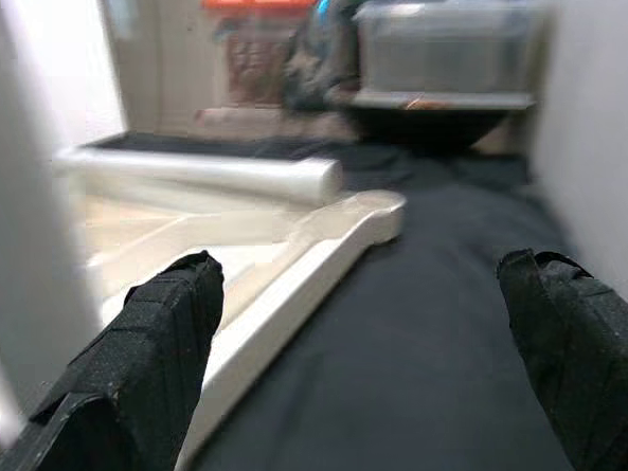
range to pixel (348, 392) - 10.1 inches
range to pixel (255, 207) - 17.6 inches
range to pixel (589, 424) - 2.8 inches
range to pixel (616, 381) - 2.5 inches
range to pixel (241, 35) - 42.1 inches
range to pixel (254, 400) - 9.9 inches
